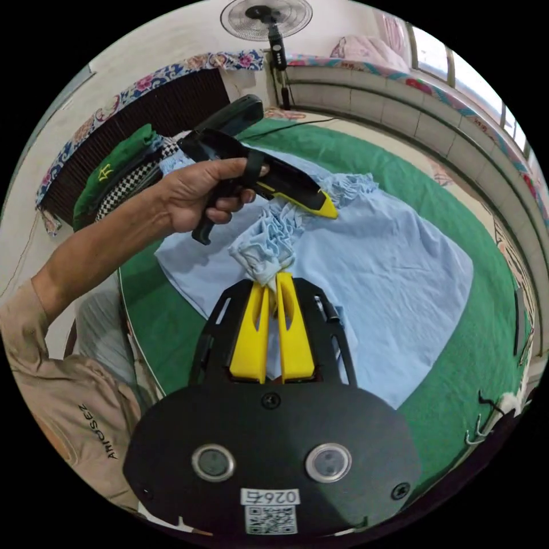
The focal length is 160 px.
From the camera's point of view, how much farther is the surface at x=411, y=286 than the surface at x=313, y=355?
Approximately 14.0 cm.
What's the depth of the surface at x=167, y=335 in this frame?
24.3 cm, roughly.
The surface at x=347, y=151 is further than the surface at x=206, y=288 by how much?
The gap is 12.7 cm.
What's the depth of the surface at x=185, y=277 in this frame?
The depth is 26.3 cm.
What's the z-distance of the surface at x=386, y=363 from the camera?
Approximately 17.7 cm.
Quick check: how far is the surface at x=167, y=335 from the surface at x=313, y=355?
~29.0 cm
